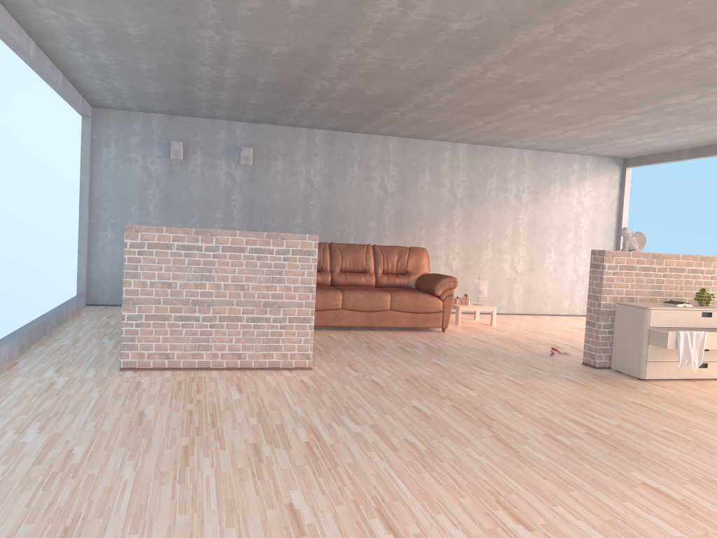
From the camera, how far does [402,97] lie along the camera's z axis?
623cm

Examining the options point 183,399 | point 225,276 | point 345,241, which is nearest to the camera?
point 183,399

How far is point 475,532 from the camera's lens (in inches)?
90.4

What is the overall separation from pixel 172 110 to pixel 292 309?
401 centimetres

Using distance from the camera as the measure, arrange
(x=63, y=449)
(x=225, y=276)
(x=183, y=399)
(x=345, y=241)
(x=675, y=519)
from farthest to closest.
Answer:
(x=345, y=241) > (x=225, y=276) > (x=183, y=399) > (x=63, y=449) > (x=675, y=519)

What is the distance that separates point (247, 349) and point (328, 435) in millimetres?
1593

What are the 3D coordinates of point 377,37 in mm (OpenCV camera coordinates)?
(131, -1632, 4380)

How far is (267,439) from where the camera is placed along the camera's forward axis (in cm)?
319

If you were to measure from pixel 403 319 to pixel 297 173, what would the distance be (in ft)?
8.69

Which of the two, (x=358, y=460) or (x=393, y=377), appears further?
(x=393, y=377)

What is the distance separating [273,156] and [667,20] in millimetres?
5435

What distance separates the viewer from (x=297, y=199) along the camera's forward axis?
8.41m

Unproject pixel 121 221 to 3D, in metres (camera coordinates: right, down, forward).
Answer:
(-3.00, -0.60, 7.86)

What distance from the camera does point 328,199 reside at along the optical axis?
8515 mm

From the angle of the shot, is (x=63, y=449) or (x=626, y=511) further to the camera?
(x=63, y=449)

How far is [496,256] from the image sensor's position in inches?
362

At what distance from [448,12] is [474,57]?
3.17 ft

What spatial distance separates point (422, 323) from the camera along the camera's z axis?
7.12 m

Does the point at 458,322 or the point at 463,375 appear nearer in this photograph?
the point at 463,375

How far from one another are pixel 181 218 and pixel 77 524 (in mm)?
6188

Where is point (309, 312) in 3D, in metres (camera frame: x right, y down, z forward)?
(-0.38, 0.33, 4.83)

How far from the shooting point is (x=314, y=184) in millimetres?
8457

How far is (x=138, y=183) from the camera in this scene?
7.89 meters
